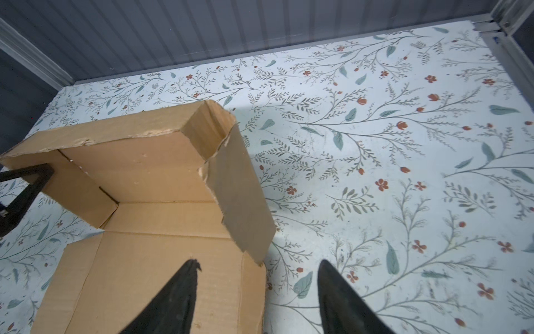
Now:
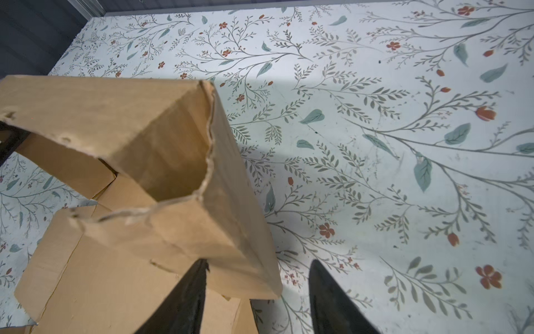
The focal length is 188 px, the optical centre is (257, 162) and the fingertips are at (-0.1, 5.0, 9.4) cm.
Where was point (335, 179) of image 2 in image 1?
[289, 158]
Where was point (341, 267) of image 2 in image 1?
[305, 209]
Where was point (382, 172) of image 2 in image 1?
[316, 146]
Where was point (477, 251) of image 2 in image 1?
[374, 173]
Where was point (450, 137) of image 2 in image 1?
[347, 117]
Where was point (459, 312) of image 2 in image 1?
[372, 209]
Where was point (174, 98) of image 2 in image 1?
[196, 107]
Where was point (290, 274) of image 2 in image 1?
[275, 225]
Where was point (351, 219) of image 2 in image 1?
[305, 178]
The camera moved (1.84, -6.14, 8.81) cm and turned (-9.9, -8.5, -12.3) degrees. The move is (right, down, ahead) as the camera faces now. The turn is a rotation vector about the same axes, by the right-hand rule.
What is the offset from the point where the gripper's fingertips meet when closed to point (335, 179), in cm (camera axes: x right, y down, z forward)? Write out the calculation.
Same point in image 1: (289, 158)
Lens distortion: small
With the camera's turn undone = (289, 158) rotated by (9.9, 8.5, 12.3) degrees = (323, 135)
Parallax in y = 135 - 179 = -44 px
Pixels from centre = 135 - 162 = -27 px
Depth = (focal length · move down - pixels from centre · move ahead) / parallax = (188 · (-6.14) - (-27) · 8.81) / (-44) = (-1154.32 - (-237.87)) / (-44) = -916.45 / (-44) = 20.8 cm
Right of the camera = (x - centre x) · depth / focal length = (335 - 257) · 20.8 / 188 = 8.6 cm
Down from the camera = (y - centre y) · depth / focal length = (179 - 162) · 20.8 / 188 = 1.9 cm
From the fingertips = (right, down, depth) - fingertips = (8.6, 1.9, 20.8) - (-0.1, 5.0, 9.4) = (8.7, -3.1, 11.4) cm
Would closing now pinch that exact spot? no
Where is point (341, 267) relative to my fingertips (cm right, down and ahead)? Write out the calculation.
Same point in image 1: (305, 209)
Lens distortion: small
With the camera's turn undone = (305, 209) rotated by (9.9, 8.5, 12.3) degrees = (326, 189)
Parallax in y = 189 - 267 = -78 px
Pixels from centre = 189 - 162 = 27 px
Depth = (focal length · move down - pixels from centre · move ahead) / parallax = (188 · (-6.14) - 27 · 8.81) / (-78) = (-1154.32 - 237.87) / (-78) = -1392.19 / (-78) = 17.8 cm
Right of the camera ≈ 8.0 cm
Down from the camera ≈ 9.4 cm
From the fingertips = (right, down, depth) - fingertips = (8.0, 9.4, 17.8) - (-0.1, 5.0, 9.4) = (8.1, 4.4, 8.4) cm
Would closing now pinch that exact spot? no
